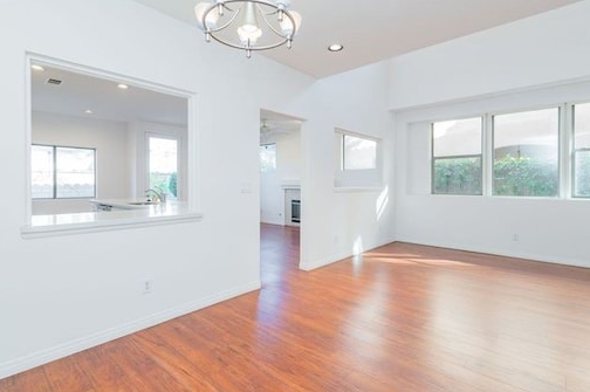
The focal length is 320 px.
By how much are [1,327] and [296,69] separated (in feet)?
11.9

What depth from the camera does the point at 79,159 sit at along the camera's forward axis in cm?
667

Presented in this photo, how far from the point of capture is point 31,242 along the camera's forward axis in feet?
6.70

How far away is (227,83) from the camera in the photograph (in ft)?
10.5

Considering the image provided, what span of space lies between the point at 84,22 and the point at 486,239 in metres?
6.22

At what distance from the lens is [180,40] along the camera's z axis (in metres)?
2.79

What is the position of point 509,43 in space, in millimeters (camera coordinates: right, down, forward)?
(3254, -2322, 4819)

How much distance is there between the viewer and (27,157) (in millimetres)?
2030

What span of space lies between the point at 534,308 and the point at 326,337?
2161mm

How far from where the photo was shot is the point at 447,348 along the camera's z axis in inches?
94.7

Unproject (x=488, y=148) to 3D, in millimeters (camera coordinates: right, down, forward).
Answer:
(3367, -849, 5595)

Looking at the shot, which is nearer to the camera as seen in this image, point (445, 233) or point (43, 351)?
point (43, 351)

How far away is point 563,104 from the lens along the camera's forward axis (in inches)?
191

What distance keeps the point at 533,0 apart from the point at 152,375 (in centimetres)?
387

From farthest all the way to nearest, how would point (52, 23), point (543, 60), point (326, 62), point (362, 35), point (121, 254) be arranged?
point (543, 60)
point (326, 62)
point (362, 35)
point (121, 254)
point (52, 23)

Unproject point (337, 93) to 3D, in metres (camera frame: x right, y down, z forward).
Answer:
(0.64, -1.58, 4.77)

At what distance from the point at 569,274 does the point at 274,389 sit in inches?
176

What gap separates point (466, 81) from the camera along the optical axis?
526 cm

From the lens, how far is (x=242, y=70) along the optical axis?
10.9ft

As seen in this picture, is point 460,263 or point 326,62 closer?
point 326,62

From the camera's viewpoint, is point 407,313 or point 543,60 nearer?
point 407,313

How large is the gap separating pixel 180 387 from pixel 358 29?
3.13 m

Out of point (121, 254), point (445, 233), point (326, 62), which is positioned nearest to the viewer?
point (121, 254)
